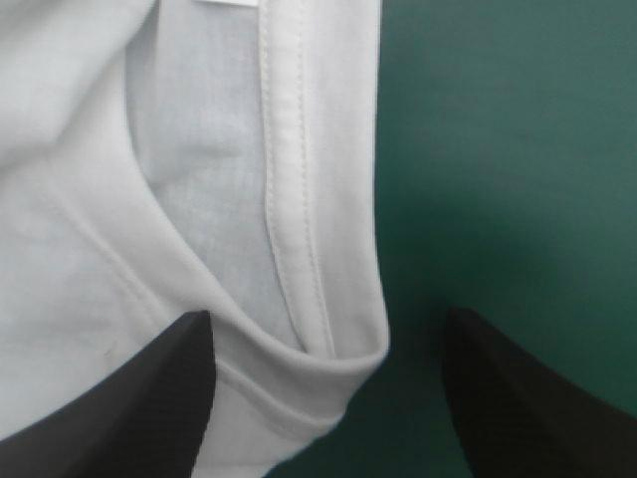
which one is more distant the point at (594, 401) or the point at (258, 378)
(A) the point at (594, 401) (B) the point at (258, 378)
(B) the point at (258, 378)
which one is more distant the point at (632, 424) or the point at (231, 78)
(A) the point at (632, 424) (B) the point at (231, 78)
(B) the point at (231, 78)
From the camera, how far is the point at (492, 329)?
(A) 10.5cm (B) 5.1cm (C) 15.1cm (D) 7.3cm
(A) 10.5cm
Compute the depth of the point at (227, 119) in camera coordinates.
(A) 22.0cm (B) 11.7cm (C) 41.5cm (D) 78.3cm
(B) 11.7cm
Depth estimate for the point at (49, 105), please.
(A) 4.1cm (B) 6.8cm (C) 11.4cm (D) 19.2cm
(C) 11.4cm
